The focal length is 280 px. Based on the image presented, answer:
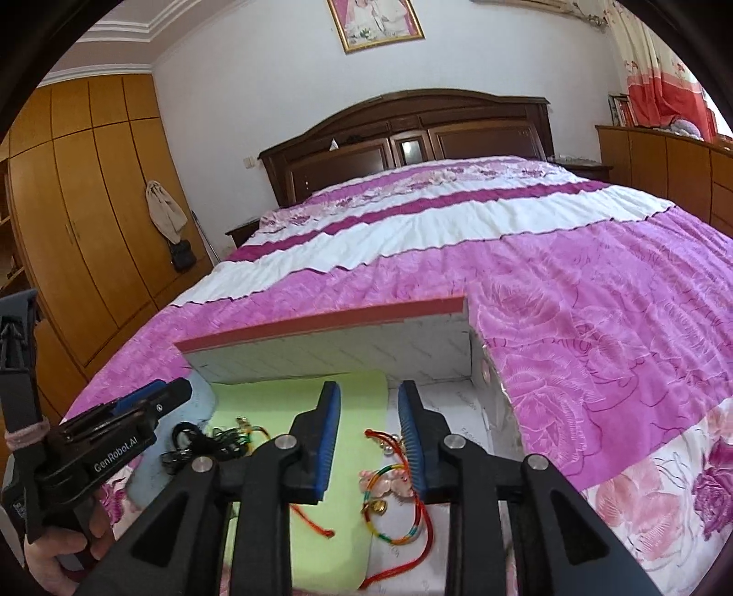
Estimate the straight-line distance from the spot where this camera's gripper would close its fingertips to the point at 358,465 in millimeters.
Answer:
79

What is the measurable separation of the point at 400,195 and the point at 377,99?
100.9 cm

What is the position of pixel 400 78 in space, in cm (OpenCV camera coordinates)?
(21.3, -155.0, 131.5)

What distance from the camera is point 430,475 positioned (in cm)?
6.8

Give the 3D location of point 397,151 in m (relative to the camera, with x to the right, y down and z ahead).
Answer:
(0.188, -1.041, 1.520)

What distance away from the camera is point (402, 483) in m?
0.144

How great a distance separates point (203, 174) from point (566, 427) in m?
2.548

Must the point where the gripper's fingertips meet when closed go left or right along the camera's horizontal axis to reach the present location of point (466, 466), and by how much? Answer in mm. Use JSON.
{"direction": "right", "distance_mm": 26}

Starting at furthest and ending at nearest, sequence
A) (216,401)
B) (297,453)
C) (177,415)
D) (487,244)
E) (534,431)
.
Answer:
1. (487,244)
2. (216,401)
3. (177,415)
4. (534,431)
5. (297,453)

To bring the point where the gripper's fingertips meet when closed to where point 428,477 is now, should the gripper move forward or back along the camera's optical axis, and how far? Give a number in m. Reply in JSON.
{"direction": "back", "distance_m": 0.062}

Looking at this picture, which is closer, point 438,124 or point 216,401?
point 216,401

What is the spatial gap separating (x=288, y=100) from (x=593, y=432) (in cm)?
218.1

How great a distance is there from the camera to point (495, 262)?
1.155 feet

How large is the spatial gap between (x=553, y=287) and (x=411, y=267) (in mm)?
205

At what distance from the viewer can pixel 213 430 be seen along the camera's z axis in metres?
0.229

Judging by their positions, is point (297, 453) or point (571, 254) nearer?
point (297, 453)

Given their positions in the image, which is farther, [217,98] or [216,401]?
[217,98]

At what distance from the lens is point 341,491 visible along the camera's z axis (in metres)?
0.161

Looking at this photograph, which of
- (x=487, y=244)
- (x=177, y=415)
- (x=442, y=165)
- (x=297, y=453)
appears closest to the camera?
(x=297, y=453)

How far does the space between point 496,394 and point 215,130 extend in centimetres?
243.3

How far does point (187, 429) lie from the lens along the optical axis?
0.627 ft

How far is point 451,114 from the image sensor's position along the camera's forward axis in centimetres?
138.3

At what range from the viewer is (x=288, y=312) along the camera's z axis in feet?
1.284

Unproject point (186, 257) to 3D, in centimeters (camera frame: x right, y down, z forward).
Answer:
(-144.8, -48.7, 188.0)

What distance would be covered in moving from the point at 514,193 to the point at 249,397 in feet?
2.742

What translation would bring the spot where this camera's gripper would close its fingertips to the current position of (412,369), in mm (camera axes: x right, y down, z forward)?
(33, 2, 81)
